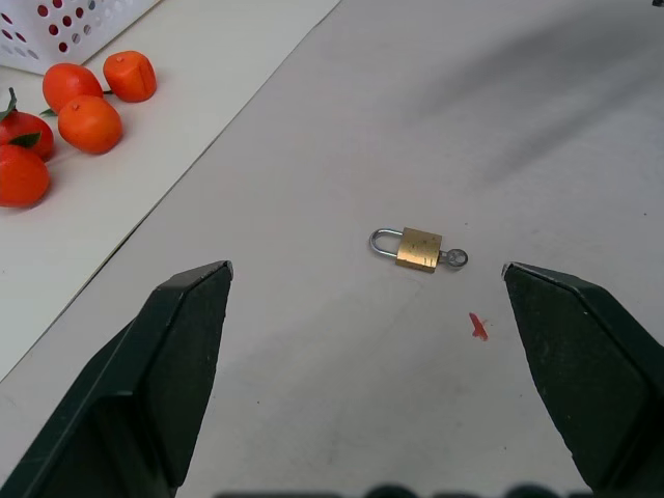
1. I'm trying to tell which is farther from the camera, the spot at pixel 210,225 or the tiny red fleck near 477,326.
It would be the spot at pixel 210,225.
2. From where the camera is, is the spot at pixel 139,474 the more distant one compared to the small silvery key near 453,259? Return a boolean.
False
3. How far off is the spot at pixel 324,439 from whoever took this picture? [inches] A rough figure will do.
About 7 inches.
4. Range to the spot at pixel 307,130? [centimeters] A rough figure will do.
Around 29 centimeters.
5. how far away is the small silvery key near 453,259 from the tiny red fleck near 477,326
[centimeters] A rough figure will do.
Estimated: 4 centimeters.
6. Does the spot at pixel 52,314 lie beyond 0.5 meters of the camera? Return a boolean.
False
